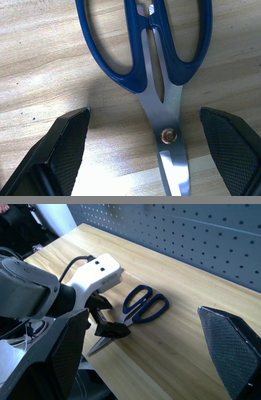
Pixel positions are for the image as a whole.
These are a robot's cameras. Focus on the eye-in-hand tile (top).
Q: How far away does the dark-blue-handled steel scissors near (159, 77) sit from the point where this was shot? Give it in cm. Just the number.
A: 10.6
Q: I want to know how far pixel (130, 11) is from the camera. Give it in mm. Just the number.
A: 103
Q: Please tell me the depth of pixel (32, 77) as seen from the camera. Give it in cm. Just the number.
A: 10.6
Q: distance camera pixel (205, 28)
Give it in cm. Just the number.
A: 10.6
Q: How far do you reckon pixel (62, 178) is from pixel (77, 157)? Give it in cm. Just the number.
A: 1.6
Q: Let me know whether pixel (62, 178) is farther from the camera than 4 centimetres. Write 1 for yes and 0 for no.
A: 1
